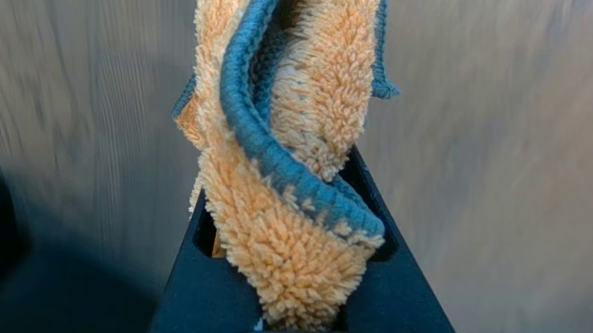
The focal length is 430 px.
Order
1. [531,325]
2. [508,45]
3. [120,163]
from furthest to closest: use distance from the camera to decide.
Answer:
1. [531,325]
2. [120,163]
3. [508,45]

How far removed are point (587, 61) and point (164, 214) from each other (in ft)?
1.384

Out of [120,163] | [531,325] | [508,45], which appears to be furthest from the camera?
[531,325]

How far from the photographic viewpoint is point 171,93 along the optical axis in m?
0.397

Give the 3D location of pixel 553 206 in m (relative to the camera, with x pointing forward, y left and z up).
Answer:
(0.448, -0.245, -0.037)

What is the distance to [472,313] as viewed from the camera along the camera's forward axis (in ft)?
1.765

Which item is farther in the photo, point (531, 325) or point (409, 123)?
point (531, 325)

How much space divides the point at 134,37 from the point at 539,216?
1.393 ft

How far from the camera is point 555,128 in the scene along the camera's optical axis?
40.1 cm

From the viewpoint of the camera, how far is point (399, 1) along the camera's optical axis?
34.4 centimetres

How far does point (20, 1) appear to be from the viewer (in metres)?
0.350

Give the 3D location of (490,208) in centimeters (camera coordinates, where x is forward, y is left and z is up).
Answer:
(45.3, -18.9, -4.0)

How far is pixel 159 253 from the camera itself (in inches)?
20.35

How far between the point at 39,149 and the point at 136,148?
11.2cm

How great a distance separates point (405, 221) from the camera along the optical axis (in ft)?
1.537

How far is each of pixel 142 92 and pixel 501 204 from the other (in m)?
0.367

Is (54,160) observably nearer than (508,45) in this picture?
No

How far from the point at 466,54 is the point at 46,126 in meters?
0.406

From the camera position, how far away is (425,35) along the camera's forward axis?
0.359 m

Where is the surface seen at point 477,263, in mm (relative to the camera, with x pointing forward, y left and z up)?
(494, -192, -103)

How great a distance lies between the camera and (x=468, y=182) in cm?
43.7

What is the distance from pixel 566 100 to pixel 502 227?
0.469ft
